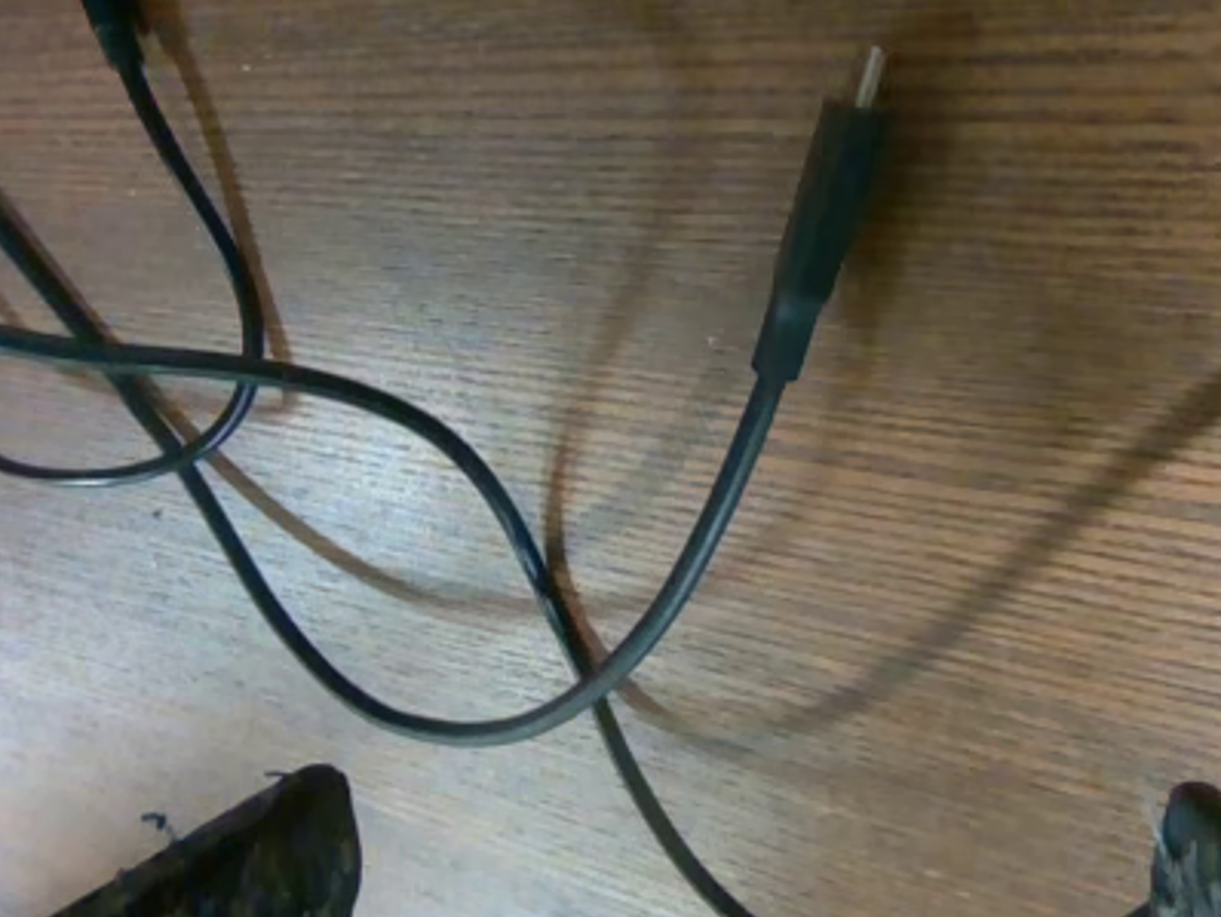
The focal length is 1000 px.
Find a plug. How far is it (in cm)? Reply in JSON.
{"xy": [845, 154], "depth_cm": 11.7}
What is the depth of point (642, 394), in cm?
15.3
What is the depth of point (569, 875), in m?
0.204
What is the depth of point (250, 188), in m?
0.173
